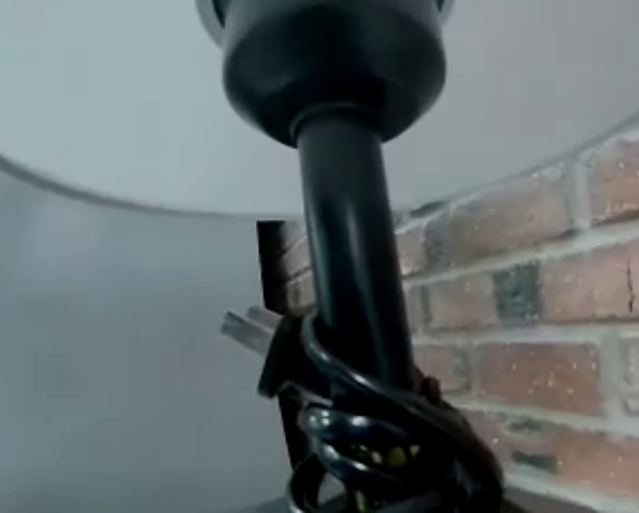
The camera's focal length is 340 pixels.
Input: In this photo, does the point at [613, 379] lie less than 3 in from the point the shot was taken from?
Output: Nope
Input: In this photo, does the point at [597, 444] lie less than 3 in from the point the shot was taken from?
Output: Nope
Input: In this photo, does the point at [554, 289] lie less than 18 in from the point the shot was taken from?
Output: Yep
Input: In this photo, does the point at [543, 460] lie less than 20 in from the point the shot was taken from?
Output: Yep
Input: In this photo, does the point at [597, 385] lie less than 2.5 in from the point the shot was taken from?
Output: Nope
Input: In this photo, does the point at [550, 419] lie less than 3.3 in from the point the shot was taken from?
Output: Nope
